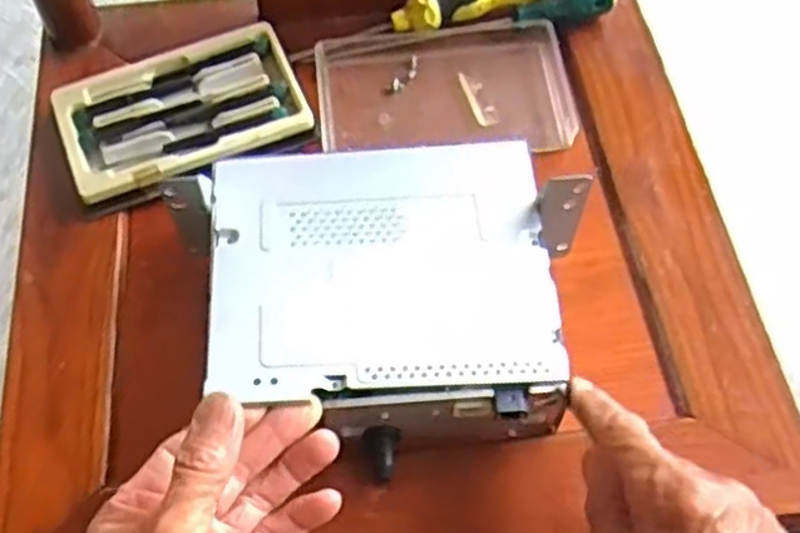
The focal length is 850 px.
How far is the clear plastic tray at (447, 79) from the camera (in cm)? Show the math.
Edges: (317, 85), (570, 85)
Real size: about 16.5 cm
Size in the image = 570 - 317 = 253 px
Depth = focal length * real size / size in the image = 850 * 16.5 / 253 = 55.4 cm
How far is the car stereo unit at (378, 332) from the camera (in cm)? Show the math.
Edges: (163, 189), (589, 189)
Real size: about 22.8 cm
Size in the image = 589 - 163 = 426 px
Depth = focal length * real size / size in the image = 850 * 22.8 / 426 = 45.5 cm
